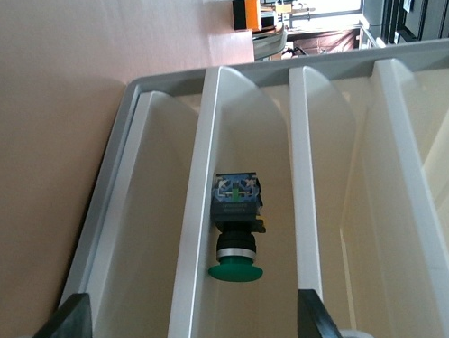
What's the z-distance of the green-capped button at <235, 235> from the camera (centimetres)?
Roughly 24.6 centimetres.
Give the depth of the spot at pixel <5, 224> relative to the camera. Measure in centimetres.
Depth: 17.6 centimetres.
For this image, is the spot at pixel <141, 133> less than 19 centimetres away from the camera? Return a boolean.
False
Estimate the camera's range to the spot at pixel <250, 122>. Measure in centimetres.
About 30.9 centimetres.
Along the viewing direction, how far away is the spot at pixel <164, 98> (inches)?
Depth: 11.9 inches.
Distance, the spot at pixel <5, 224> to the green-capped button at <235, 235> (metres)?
It's about 0.140 metres.
